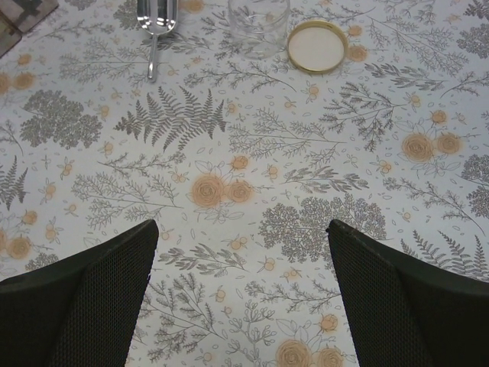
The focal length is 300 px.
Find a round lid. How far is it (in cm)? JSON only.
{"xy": [316, 43], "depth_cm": 43.4}
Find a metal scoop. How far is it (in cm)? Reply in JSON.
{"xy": [158, 23], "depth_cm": 42.4}
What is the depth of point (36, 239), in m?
0.383
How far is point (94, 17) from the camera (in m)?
0.470
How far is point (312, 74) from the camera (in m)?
0.424
